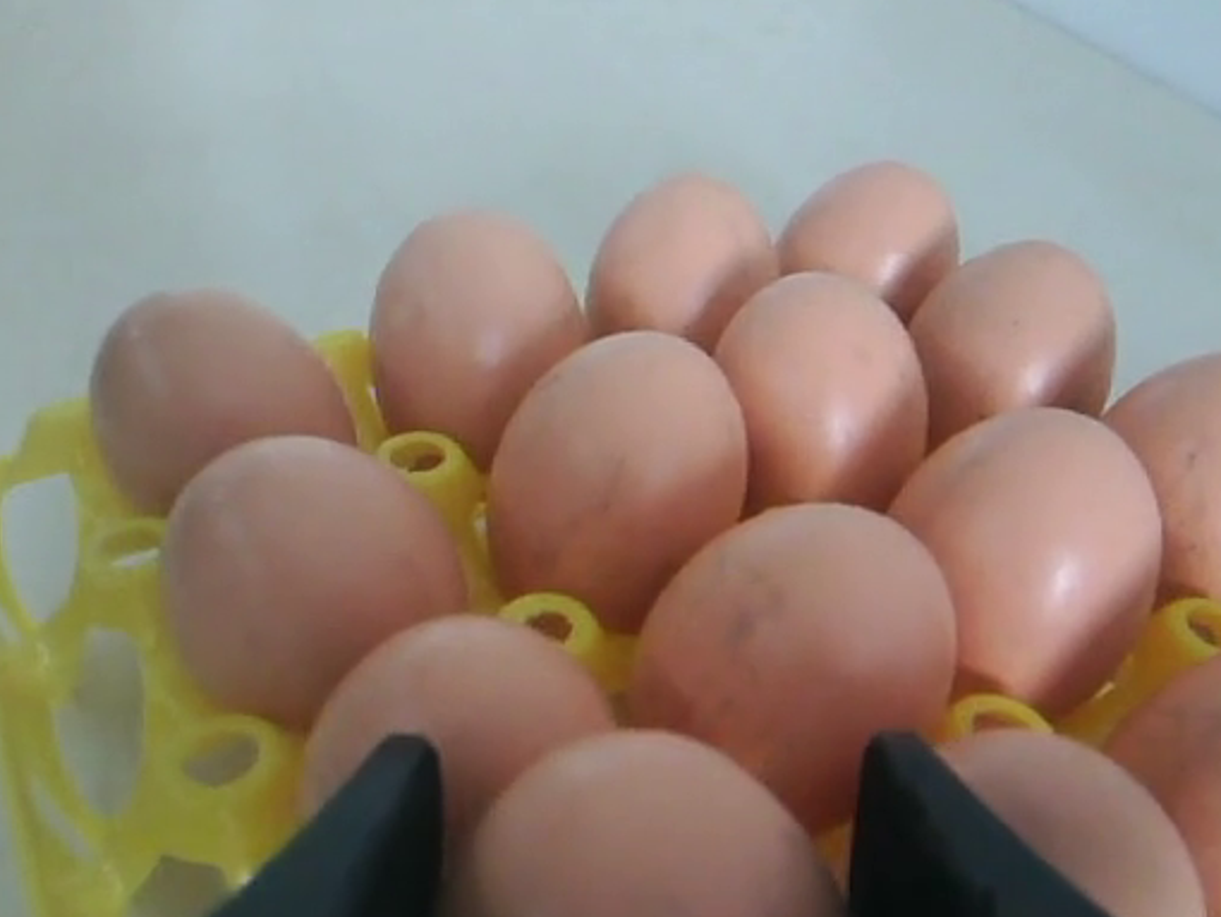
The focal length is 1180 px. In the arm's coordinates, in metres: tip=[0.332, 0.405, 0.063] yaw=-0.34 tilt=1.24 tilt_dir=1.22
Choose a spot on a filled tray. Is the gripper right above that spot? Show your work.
Filled tray: at (41, 697)
Where the gripper would land: (654, 820)
Gap right in the picture ≈ -0.095 m
Gap up in the picture ≈ 0.056 m
Picture right, in the arm's axes = (cos(yaw), sin(yaw)) = (cos(-0.34), sin(-0.34)) = (0.943, -0.333)
Picture up, in the arm's axes = (-sin(yaw), cos(yaw)) = (0.333, 0.943)
Move = gap right × picture right + gap up × picture up = -0.095 × (0.943, -0.333) + 0.056 × (0.333, 0.943) = (-0.071, 0.084) m
New position = tip + move = (0.332, 0.405) + (-0.071, 0.084) = (0.261, 0.489) m
Distance to move = √((-0.071)² + 0.084²) = 0.110 m
Lined up (within 0.02 m)? 0.110 ≥ 0.02, so no
